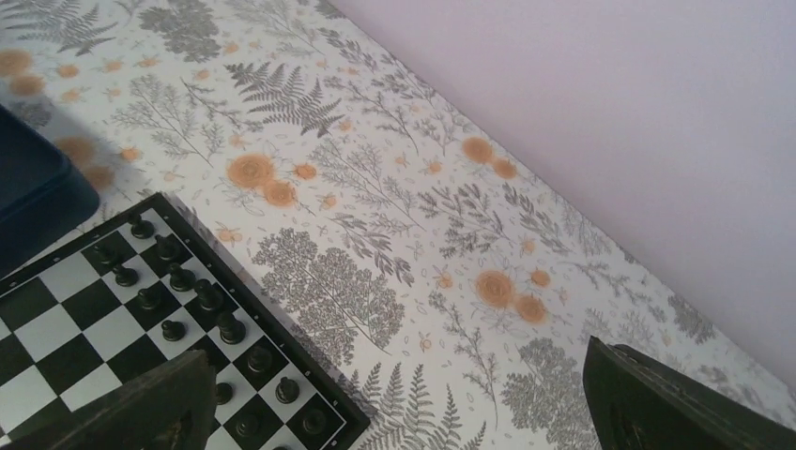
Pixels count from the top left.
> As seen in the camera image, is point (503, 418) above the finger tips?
No.
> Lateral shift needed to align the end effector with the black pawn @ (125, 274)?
That's 22.9 cm to the left.
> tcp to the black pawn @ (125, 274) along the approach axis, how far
Still 19.8 cm.
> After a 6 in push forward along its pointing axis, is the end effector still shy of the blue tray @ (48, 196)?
yes
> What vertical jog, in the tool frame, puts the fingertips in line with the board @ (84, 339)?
Move the gripper 13.4 cm down.
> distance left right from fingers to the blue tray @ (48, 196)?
Just about 28.8 cm to the left.
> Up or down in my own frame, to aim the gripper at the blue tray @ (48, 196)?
It's down in the gripper's frame.
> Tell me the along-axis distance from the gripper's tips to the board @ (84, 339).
The board @ (84, 339): 15.9 cm.
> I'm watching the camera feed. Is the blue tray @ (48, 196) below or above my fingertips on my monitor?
In the camera image, the blue tray @ (48, 196) is above the fingertips.
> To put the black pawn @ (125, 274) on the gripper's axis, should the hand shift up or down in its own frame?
Go down.
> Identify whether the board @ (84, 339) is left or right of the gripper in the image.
The answer is left.
